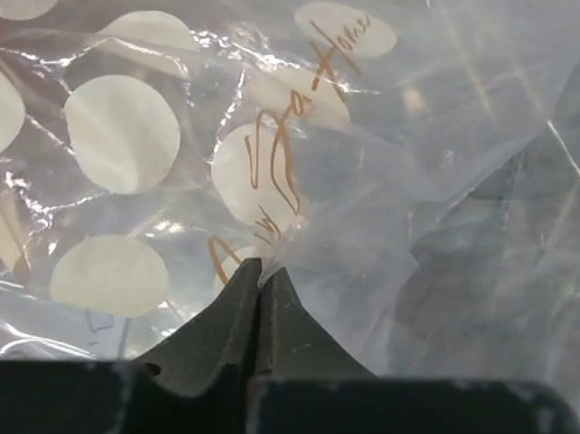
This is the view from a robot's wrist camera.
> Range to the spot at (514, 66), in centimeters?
Close to 19.7 cm.
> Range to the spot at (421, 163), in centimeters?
Close to 20.2 cm.
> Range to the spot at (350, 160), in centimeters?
Close to 20.2 cm.
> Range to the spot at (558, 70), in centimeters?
Close to 19.7 cm.
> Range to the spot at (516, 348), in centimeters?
Close to 20.6 cm.
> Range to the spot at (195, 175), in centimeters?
Close to 20.3 cm.
